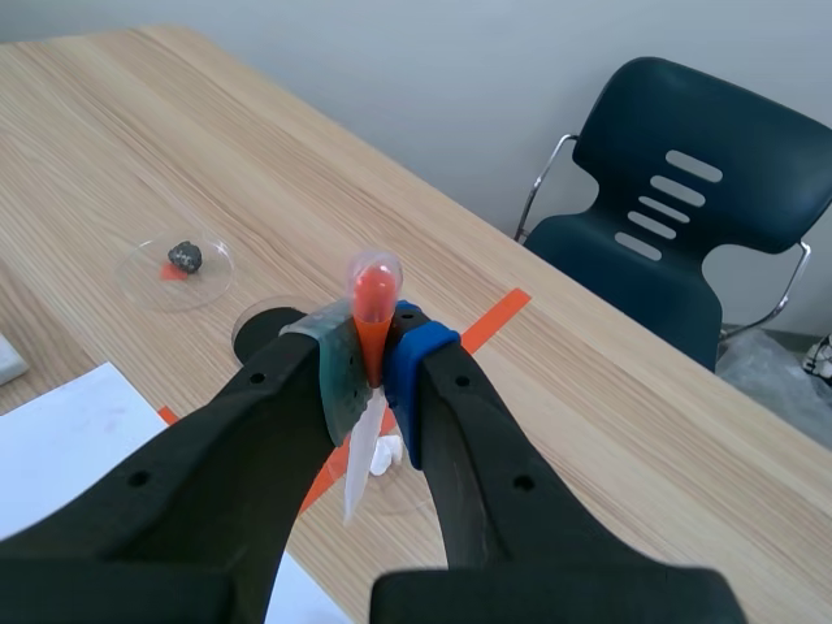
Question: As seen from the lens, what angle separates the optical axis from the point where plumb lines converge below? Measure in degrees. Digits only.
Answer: 42

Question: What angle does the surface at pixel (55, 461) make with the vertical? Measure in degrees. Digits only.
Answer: 89

